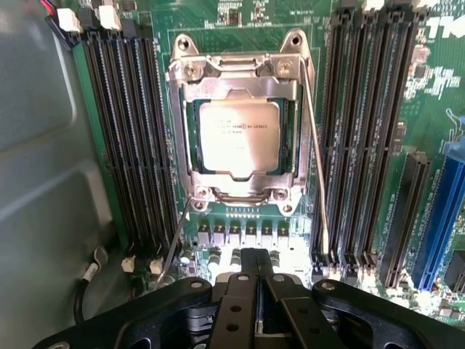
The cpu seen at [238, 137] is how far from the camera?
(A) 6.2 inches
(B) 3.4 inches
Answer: (A)
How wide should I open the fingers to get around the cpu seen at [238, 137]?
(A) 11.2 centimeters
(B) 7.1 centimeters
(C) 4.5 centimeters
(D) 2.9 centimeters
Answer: (C)
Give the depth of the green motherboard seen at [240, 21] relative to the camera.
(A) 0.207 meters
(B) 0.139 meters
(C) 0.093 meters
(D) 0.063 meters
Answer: (B)
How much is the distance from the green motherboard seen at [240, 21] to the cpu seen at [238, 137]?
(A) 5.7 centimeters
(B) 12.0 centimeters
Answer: (A)
